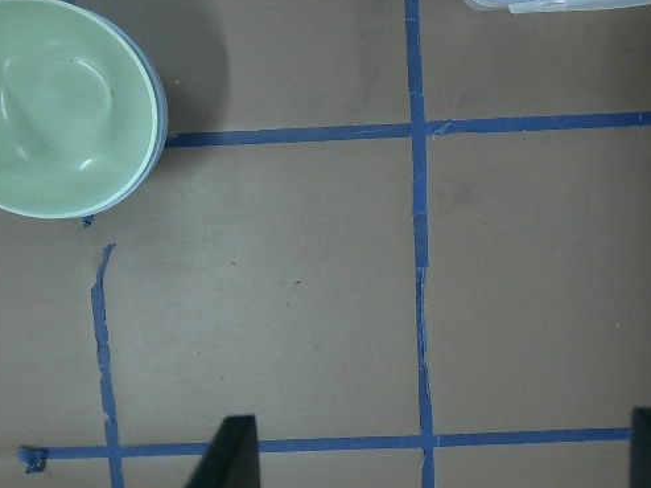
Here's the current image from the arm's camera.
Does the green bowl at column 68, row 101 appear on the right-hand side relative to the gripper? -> Nope.
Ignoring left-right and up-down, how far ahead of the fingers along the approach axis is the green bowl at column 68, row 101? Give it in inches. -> To be level with the green bowl at column 68, row 101, the gripper must still advance 11.2 in.
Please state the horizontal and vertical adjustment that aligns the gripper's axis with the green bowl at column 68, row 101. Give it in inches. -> The alignment correction needed for the green bowl at column 68, row 101 in the gripper's frame is 9.6 in left and 3.9 in up.
